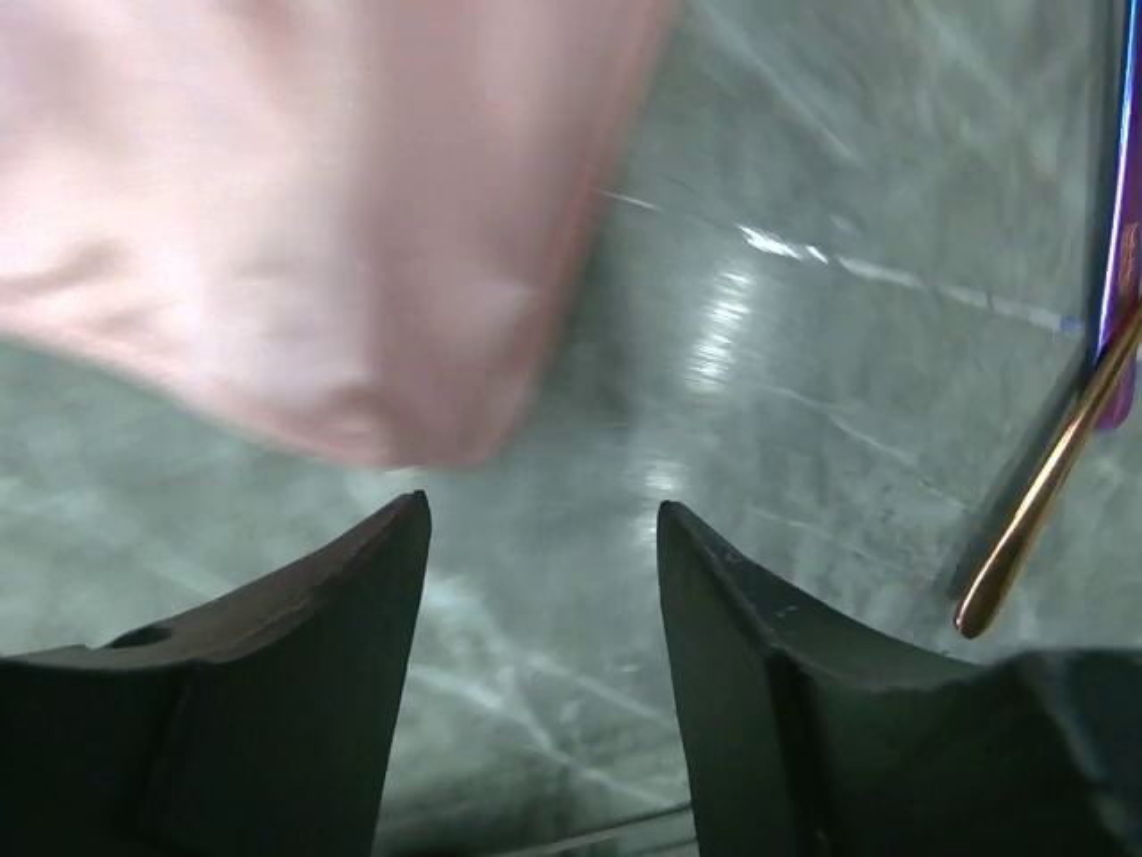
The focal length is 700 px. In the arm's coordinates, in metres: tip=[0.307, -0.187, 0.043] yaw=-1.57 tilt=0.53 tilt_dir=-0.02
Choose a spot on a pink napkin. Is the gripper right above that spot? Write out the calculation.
Pink napkin: at (304, 215)
Where the gripper would land: (545, 460)
Offset right in the image ≈ -0.054 m
Offset up in the image ≈ 0.060 m
Image right, in the arm's axes = (cos(yaw), sin(yaw)) = (cos(-1.57), sin(-1.57)) = (0.001, -1.000)
Image up, in the arm's axes = (-sin(yaw), cos(yaw)) = (1.000, 0.001)
Move = offset right × image right + offset up × image up = -0.054 × (0.001, -1.000) + 0.060 × (1.000, 0.001) = (0.060, 0.054) m
New position = tip + move = (0.307, -0.187) + (0.060, 0.054) = (0.367, -0.133) m
Length of the move = √(0.060² + 0.054²) = 0.081 m
Lined up (within 0.02 m)? 0.081 ≥ 0.02, so no
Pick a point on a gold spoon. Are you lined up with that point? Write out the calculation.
Gold spoon: at (976, 607)
Where the gripper would land: (545, 460)
Offset right in the image ≈ 0.117 m
Offset up in the image ≈ -0.040 m
Image right, in the arm's axes = (cos(yaw), sin(yaw)) = (cos(-1.57), sin(-1.57)) = (0.001, -1.000)
Image up, in the arm's axes = (-sin(yaw), cos(yaw)) = (1.000, 0.001)
Move = offset right × image right + offset up × image up = 0.117 × (0.001, -1.000) + (-0.040) × (1.000, 0.001) = (-0.040, -0.117) m
New position = tip + move = (0.307, -0.187) + (-0.040, -0.117) = (0.267, -0.304) m
Length of the move = √((-0.040)² + (-0.117)²) = 0.124 m
Lined up (within 0.02 m)? 0.124 ≥ 0.02, so no
